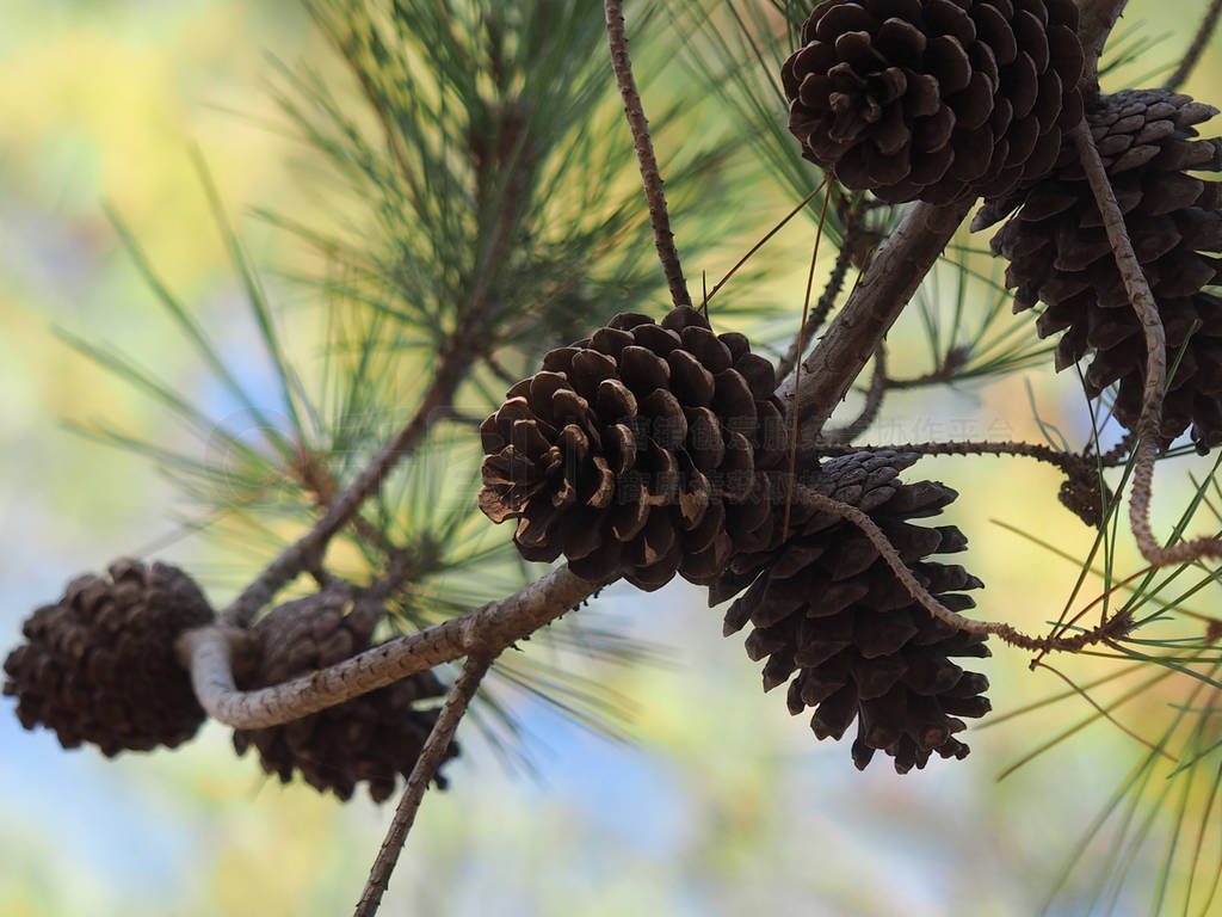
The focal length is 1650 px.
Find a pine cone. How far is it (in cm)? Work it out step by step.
Pixel: (865, 616)
Edge pixels: (824, 462), (907, 770)
Span in pixels = sqrt((907 - 824)^2 + (770 - 462)^2) = 319 px
Actual span: about 7.0 cm
Depth = focal length * actual span / span in pixels = 1650 * 7.0 / 319 = 36.2 cm
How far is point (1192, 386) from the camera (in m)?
0.37
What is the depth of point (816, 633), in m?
0.36
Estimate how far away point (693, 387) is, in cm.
34.9
